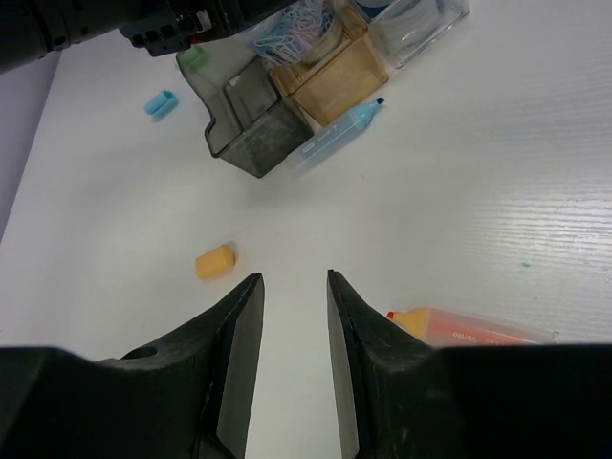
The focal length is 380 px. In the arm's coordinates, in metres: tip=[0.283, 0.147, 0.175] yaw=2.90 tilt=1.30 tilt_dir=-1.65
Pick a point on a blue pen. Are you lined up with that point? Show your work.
Blue pen: at (337, 133)
Where the gripper would land if lowered straight down: (408, 325)
Error right in the picture ≈ -0.039 m
Error up in the picture ≈ 0.166 m
Picture right, in the arm's axes = (cos(yaw), sin(yaw)) = (cos(2.90), sin(2.90)) = (-0.971, 0.239)
Picture up, in the arm's axes = (-sin(yaw), cos(yaw)) = (-0.239, -0.971)
Move = error right × picture right + error up × picture up = -0.039 × (-0.971, 0.239) + 0.166 × (-0.239, -0.971) = (-0.002, -0.171) m
New position = tip + move = (0.283, 0.147) + (-0.002, -0.171) = (0.281, -0.024) m
Length of the move = √((-0.002)² + (-0.171)²) = 0.171 m
Lined up (within 0.02 m)? 0.171 ≥ 0.02, so no
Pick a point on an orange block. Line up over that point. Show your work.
Orange block: at (215, 260)
Where the gripper would land if lowered straight down: (408, 325)
Error right in the picture ≈ -0.171 m
Error up in the picture ≈ 0.071 m
Picture right, in the arm's axes = (cos(yaw), sin(yaw)) = (cos(2.90), sin(2.90)) = (-0.971, 0.239)
Picture up, in the arm's axes = (-sin(yaw), cos(yaw)) = (-0.239, -0.971)
Move = error right × picture right + error up × picture up = -0.171 × (-0.971, 0.239) + 0.071 × (-0.239, -0.971) = (0.149, -0.110) m
New position = tip + move = (0.283, 0.147) + (0.149, -0.110) = (0.432, 0.037) m
Length of the move = √(0.149² + (-0.110)²) = 0.185 m
Already lined up (within 0.02 m)? 0.185 ≥ 0.02, so no
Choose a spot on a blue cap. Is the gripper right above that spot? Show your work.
Blue cap: at (161, 101)
Where the gripper would land if lowered straight down: (408, 325)
Error right in the picture ≈ -0.272 m
Error up in the picture ≈ 0.294 m
Picture right, in the arm's axes = (cos(yaw), sin(yaw)) = (cos(2.90), sin(2.90)) = (-0.971, 0.239)
Picture up, in the arm's axes = (-sin(yaw), cos(yaw)) = (-0.239, -0.971)
Move = error right × picture right + error up × picture up = -0.272 × (-0.971, 0.239) + 0.294 × (-0.239, -0.971) = (0.194, -0.350) m
New position = tip + move = (0.283, 0.147) + (0.194, -0.350) = (0.477, -0.203) m
Length of the move = √(0.194² + (-0.350)²) = 0.400 m
Lined up (within 0.02 m)? 0.400 ≥ 0.02, so no
